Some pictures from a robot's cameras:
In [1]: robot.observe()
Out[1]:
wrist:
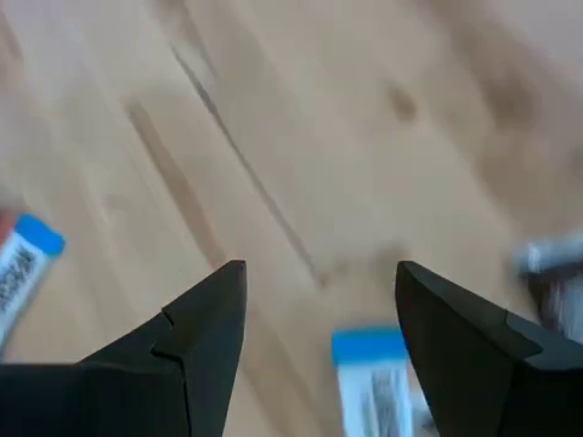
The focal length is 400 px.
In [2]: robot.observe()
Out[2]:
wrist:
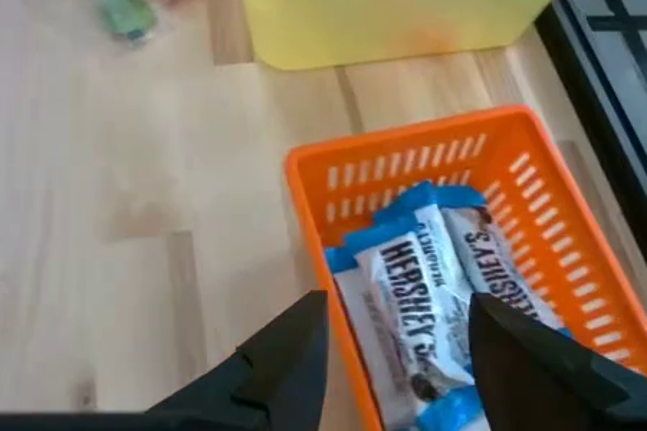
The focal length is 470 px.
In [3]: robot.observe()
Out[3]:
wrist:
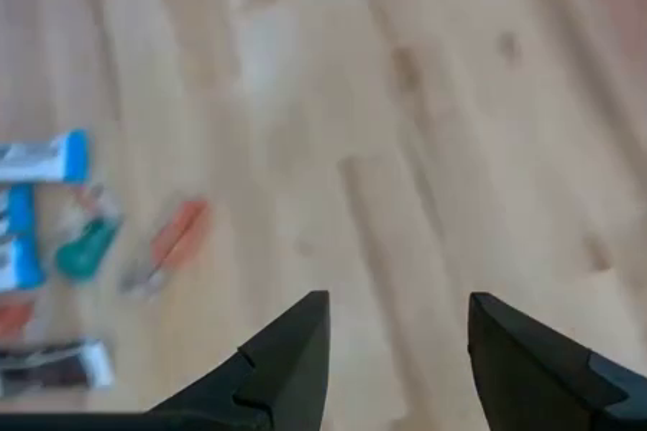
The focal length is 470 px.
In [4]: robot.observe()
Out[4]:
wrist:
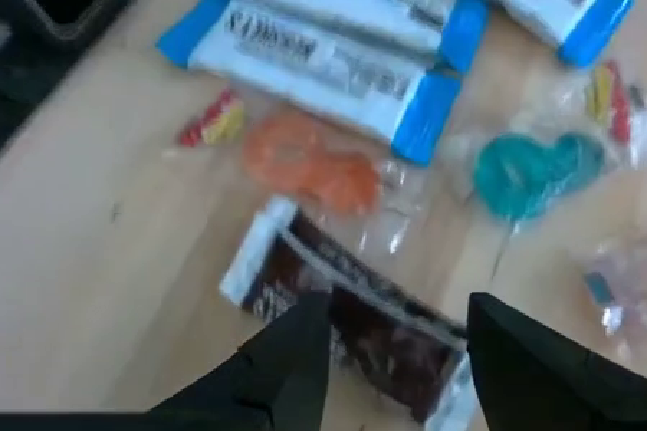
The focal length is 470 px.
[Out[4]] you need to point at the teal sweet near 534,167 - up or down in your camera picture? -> up
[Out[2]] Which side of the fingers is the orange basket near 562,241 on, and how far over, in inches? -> right by 2.9 inches
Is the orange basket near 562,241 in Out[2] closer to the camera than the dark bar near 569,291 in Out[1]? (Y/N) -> N
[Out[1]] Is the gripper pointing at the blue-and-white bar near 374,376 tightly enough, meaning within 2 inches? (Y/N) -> N
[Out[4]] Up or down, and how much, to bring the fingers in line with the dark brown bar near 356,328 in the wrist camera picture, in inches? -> down by 0.2 inches
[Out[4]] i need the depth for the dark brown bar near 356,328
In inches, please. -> approximately 4.6 inches
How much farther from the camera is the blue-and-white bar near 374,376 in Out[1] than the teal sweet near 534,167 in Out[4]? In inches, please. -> 1.2 inches
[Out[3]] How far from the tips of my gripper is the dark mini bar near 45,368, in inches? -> approximately 10.0 inches
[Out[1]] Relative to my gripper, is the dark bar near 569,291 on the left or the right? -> right
